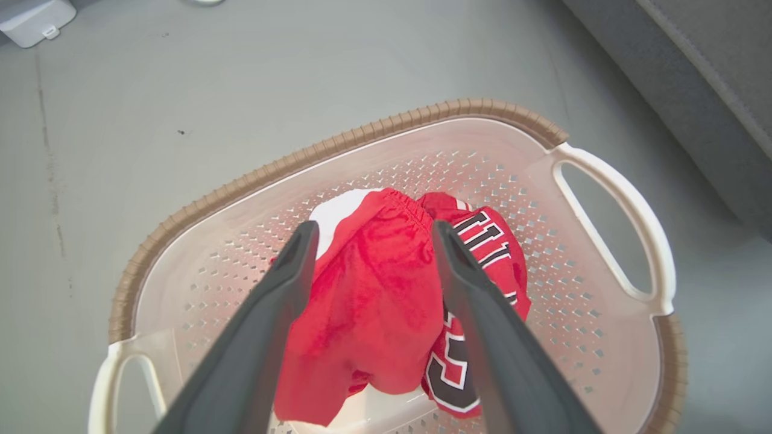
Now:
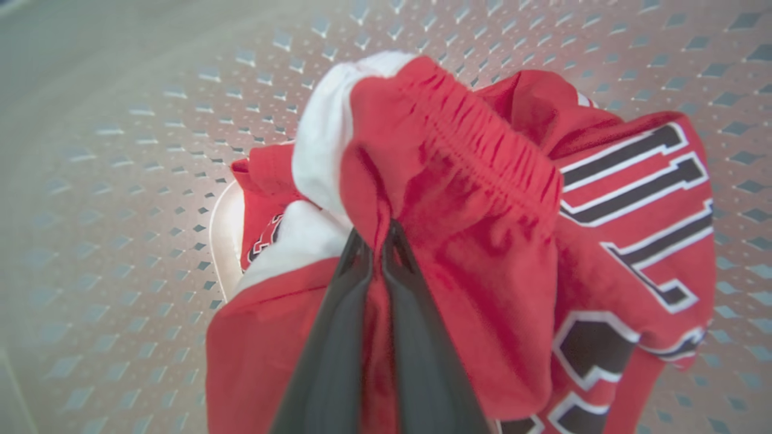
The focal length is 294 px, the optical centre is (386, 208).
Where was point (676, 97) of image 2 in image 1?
[498, 199]
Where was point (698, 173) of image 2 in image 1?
[498, 232]
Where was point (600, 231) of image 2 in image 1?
hidden
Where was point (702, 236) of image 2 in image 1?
[501, 257]
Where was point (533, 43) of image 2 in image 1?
[427, 181]
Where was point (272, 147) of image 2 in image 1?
hidden
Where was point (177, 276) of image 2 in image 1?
hidden
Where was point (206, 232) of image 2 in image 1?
hidden
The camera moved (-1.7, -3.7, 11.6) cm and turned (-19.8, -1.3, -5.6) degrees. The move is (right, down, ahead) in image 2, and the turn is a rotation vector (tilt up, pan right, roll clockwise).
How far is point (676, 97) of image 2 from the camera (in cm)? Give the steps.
Match in image 1: (498, 199)
Lens distortion: too large to triangulate
Depth ≈ 12.0 cm
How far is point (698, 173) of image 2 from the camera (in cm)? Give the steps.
Match in image 1: (498, 232)
Lens distortion: too large to triangulate
Depth ≈ 10.0 cm
